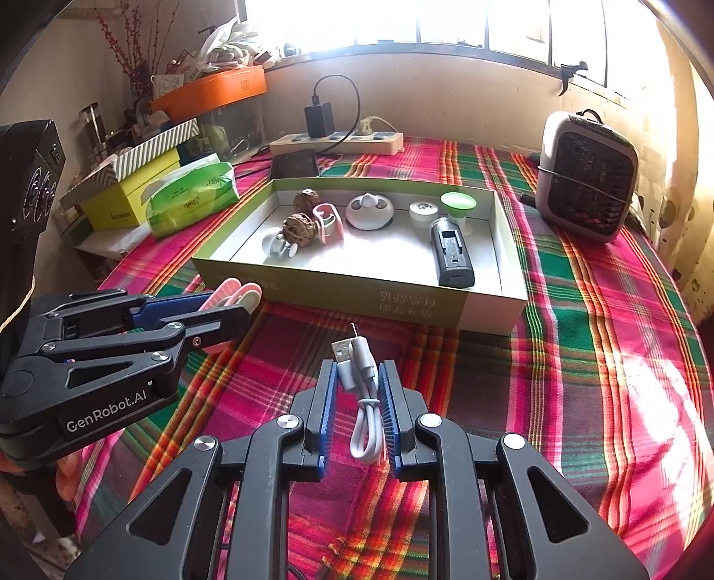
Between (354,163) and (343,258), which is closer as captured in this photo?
(343,258)

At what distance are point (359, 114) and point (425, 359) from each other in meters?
0.571

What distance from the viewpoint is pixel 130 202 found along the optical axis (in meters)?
0.324

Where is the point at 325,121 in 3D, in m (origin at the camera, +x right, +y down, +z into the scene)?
(-0.054, -0.324, 0.421)

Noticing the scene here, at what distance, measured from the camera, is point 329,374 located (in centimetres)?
10.6

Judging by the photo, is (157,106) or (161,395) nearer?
(161,395)

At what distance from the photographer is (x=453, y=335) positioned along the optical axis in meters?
0.164

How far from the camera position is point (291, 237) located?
0.748 feet

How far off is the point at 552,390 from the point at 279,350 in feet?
0.574

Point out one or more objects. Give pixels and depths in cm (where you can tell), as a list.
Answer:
- short white USB cable (364, 402)
- box (402, 304): 16.2 cm

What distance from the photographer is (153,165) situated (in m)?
0.343

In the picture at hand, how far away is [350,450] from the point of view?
0.343 ft

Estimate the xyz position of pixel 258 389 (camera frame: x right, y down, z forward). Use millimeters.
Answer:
(-58, 54, 152)

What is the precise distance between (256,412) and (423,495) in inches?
3.98

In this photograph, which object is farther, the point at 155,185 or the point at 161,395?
the point at 155,185

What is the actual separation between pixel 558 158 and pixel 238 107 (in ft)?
2.007

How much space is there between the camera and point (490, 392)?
136mm

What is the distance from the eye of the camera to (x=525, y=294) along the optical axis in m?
0.136
